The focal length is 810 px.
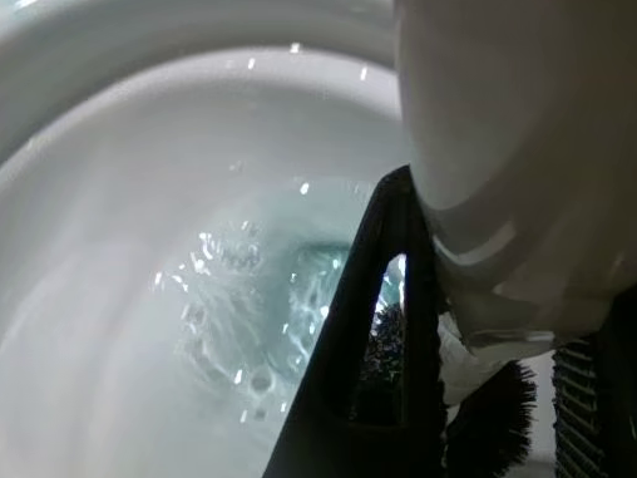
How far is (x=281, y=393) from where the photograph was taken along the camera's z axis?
0.427 meters

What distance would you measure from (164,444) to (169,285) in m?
0.078

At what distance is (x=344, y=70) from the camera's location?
0.329m

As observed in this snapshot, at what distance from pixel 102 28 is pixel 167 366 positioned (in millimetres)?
177

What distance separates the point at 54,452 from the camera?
0.386m

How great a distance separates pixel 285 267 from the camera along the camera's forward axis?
43.7 centimetres

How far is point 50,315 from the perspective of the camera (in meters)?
0.376

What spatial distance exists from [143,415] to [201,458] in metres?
0.035

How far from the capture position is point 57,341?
381 millimetres

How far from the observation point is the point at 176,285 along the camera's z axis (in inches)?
15.80

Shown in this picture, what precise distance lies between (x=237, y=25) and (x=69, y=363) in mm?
177

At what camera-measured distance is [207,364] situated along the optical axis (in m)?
0.416

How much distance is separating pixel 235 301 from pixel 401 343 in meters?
0.332

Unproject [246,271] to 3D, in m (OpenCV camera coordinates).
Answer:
(-0.035, 0.016, 0.422)

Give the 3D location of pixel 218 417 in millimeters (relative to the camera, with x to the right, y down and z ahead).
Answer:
(-49, 89, 415)

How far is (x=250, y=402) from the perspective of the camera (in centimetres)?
42.2

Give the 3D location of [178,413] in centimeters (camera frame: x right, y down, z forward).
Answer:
(-6.7, 8.5, 40.9)
